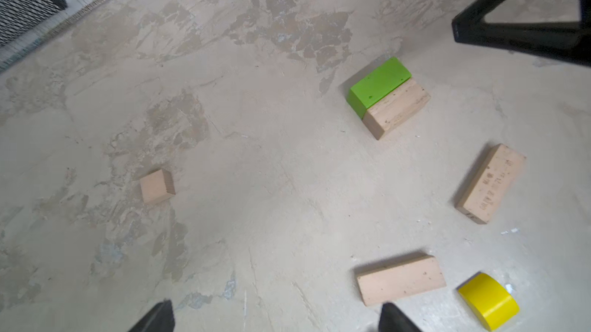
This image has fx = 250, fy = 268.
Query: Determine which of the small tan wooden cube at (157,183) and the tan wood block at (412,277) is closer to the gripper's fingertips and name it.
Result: The tan wood block.
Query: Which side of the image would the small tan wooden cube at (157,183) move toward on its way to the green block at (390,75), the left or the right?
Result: Right.
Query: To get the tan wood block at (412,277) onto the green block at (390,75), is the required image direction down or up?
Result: Up.
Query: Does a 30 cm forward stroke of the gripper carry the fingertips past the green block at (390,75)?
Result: Yes.
